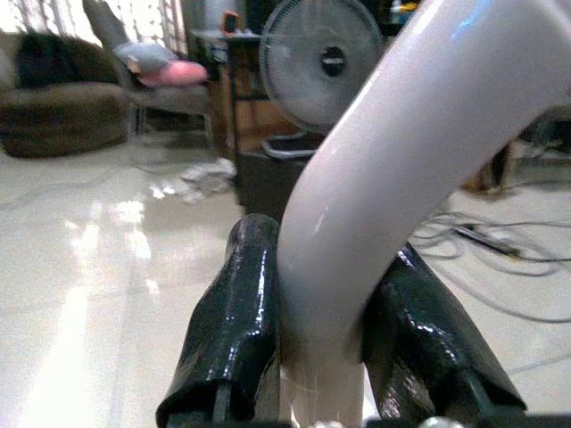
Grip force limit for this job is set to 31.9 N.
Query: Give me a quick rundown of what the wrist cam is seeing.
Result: Two black gripper fingers are around a smooth, pale tube-like object that rises toward the upper right. Behind it is a shiny light tiled floor with cables lying on the right. Farther back there's a fan, a chair with cushions on it and some dark seating on the left.
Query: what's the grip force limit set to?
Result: The grip force limit is 31.9 N.
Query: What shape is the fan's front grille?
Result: The fan's grille is round.
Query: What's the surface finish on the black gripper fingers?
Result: Glossy and wrinkled
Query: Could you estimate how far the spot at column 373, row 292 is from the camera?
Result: 7 cm.
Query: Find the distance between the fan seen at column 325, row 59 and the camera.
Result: 109 cm.
